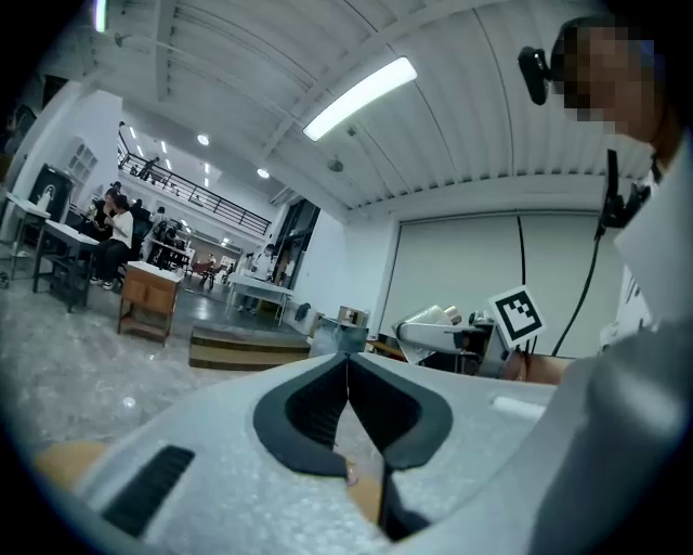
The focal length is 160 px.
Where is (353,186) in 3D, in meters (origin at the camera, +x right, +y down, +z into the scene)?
(0.109, -1.448, 2.608)

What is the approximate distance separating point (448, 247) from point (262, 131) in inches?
121.53

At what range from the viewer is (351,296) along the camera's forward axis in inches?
105.83

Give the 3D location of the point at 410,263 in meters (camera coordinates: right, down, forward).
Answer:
(0.981, -0.121, 2.419)

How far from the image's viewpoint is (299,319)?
2948mm

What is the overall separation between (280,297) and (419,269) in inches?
109.52

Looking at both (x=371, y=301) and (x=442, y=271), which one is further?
(x=371, y=301)

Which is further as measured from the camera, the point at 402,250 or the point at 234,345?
the point at 402,250

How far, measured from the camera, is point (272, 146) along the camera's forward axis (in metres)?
1.814

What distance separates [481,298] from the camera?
1.647 meters

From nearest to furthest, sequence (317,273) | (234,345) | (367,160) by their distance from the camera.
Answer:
(234,345)
(367,160)
(317,273)

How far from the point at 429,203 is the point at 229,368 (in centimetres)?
329.9

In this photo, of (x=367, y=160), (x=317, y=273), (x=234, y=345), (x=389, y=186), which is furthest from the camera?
(x=317, y=273)

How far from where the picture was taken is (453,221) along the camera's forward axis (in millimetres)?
2156

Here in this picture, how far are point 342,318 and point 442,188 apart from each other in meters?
2.498

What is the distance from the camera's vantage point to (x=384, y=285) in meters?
2.459

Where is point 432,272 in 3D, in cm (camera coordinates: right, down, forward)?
(120.7, 1.2, 215.9)

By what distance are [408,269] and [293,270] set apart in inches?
142.03

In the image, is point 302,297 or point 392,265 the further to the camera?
point 302,297

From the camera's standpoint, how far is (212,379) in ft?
3.655

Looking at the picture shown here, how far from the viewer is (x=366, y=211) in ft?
9.888

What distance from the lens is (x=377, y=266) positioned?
2543 mm

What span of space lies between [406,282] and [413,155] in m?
1.738
